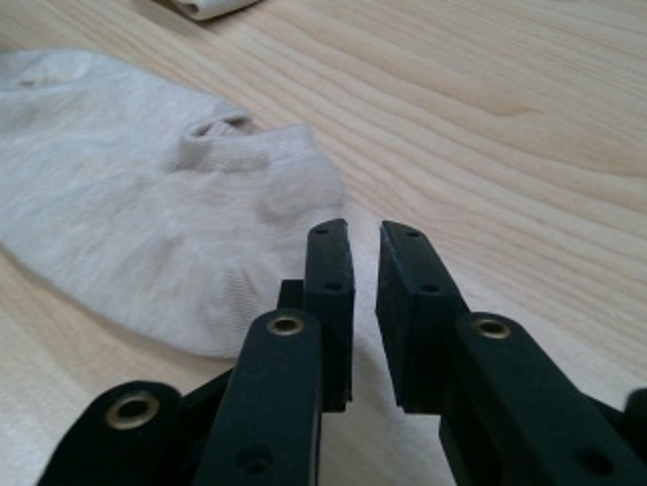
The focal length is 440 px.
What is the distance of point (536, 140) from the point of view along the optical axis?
6.41 inches

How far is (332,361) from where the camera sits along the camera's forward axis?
79 mm

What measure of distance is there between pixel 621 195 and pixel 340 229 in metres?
0.111

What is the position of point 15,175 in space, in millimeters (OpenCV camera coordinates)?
(-101, -22, 143)

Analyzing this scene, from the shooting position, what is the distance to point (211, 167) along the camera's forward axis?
0.141 metres

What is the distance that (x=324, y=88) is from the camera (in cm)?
17.5

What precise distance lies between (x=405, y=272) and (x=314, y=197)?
53 millimetres

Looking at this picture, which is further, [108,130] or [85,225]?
[108,130]

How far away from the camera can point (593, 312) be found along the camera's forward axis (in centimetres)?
12.5

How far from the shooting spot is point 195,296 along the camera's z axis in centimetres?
10.4

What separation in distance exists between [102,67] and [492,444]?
18.5 cm

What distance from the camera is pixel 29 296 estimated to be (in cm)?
12.2

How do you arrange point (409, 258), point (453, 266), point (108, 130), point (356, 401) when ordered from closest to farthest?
point (409, 258) → point (356, 401) → point (453, 266) → point (108, 130)

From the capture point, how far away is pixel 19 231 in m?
0.131

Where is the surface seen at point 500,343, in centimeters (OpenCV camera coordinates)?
(2.7, 1.5, 6.7)

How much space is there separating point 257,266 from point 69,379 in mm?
56

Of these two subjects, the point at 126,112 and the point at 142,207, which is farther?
the point at 126,112

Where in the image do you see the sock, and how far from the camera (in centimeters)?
(120,203), 12.5 centimeters
